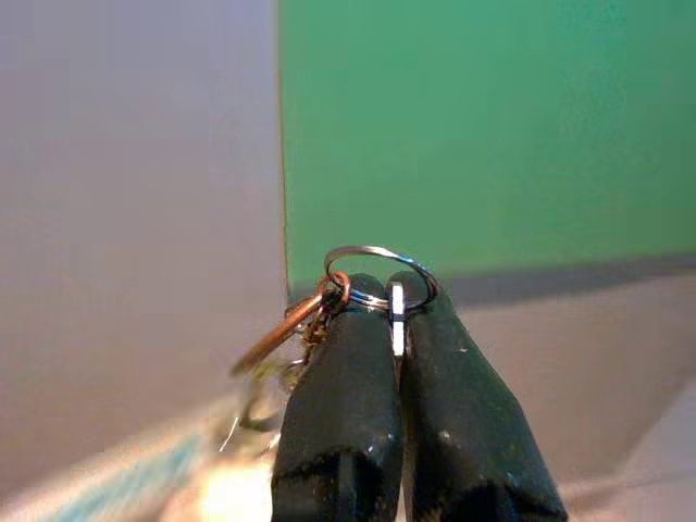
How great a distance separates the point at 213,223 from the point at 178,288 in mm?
71

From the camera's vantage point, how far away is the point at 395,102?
11.75 inches

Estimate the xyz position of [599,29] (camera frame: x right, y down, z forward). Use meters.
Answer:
(0.168, -0.157, 0.301)

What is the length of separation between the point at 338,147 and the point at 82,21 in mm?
161

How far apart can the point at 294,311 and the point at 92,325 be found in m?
0.336

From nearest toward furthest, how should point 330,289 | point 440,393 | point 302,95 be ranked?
1. point 440,393
2. point 330,289
3. point 302,95

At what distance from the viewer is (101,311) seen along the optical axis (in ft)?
1.180

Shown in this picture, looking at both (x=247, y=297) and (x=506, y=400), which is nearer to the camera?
(x=506, y=400)

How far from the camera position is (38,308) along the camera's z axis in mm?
346

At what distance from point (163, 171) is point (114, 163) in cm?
3.0

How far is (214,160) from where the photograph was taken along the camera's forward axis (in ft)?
0.983

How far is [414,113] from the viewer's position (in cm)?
30.6

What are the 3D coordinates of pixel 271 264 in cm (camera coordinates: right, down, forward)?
(-6.6, 0.4, 36.2)

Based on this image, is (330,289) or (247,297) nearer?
(330,289)

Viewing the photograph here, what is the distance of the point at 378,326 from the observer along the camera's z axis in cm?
7.7

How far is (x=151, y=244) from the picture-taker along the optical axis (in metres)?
0.332

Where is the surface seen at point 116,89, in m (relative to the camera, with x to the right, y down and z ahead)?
(-0.140, -0.101, 0.263)

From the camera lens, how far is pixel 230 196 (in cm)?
31.8

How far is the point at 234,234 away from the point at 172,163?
0.069 m

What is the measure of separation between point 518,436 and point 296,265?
306 mm

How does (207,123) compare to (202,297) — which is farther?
(202,297)

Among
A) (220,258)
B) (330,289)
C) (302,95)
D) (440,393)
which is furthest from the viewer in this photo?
(220,258)

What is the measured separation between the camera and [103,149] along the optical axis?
282mm
